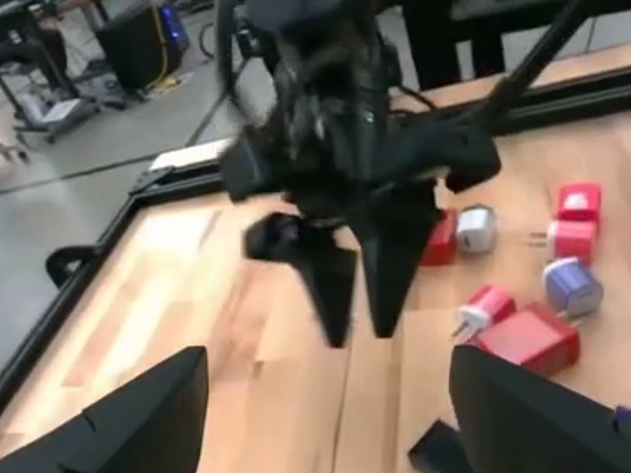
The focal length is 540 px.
If the robot shifts sideways to the camera's right, does it go toward or away from the white plug at (474, 231)?
a. toward
b. away from

a.

Cropping slivers off the image's lower edge, which object is lost sooner, the white plug at (474, 231) or the red charger at (531, 340)?
a. the white plug
b. the red charger

b.

